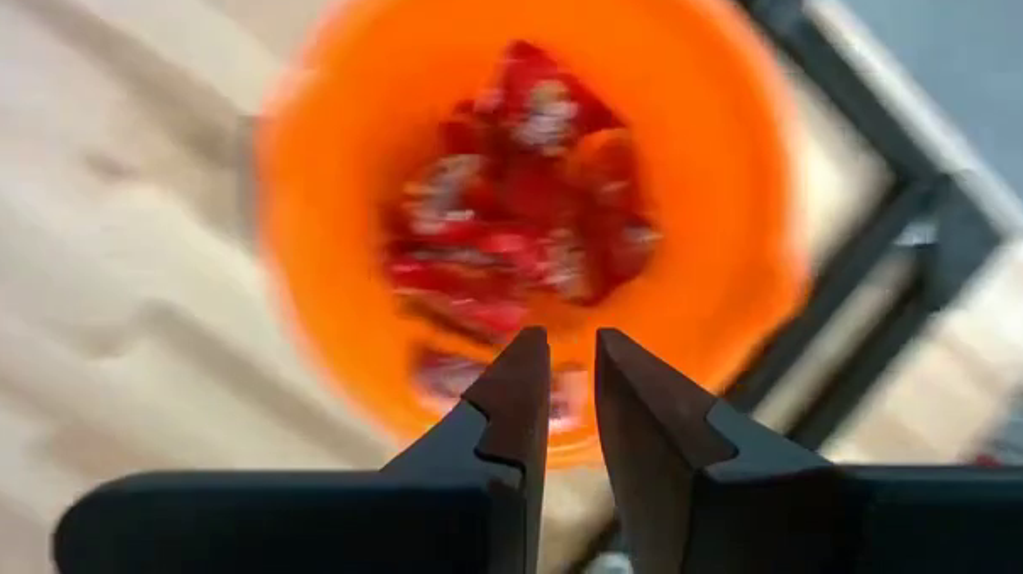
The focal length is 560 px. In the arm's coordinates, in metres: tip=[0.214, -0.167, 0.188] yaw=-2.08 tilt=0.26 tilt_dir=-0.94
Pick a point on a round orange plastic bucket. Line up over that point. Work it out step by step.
Round orange plastic bucket: pixel (637, 24)
Spot straight below the gripper: (520, 269)
Gap right in the picture ≈ 0.033 m
Gap up in the picture ≈ 0.088 m
Picture right, in the arm's axes = (cos(yaw), sin(yaw)) = (cos(-2.08), sin(-2.08)) = (-0.487, -0.873)
Picture up, in the arm's axes = (-sin(yaw), cos(yaw)) = (0.873, -0.487)
Move = gap right × picture right + gap up × picture up = 0.033 × (-0.487, -0.873) + 0.088 × (0.873, -0.487) = (0.061, -0.072) m
New position = tip + move = (0.214, -0.167) + (0.061, -0.072) = (0.275, -0.239) m
Length of the move = √(0.061² + (-0.072)²) = 0.094 m
Lined up to begin with (within 0.02 m)? 0.094 ≥ 0.02, so no
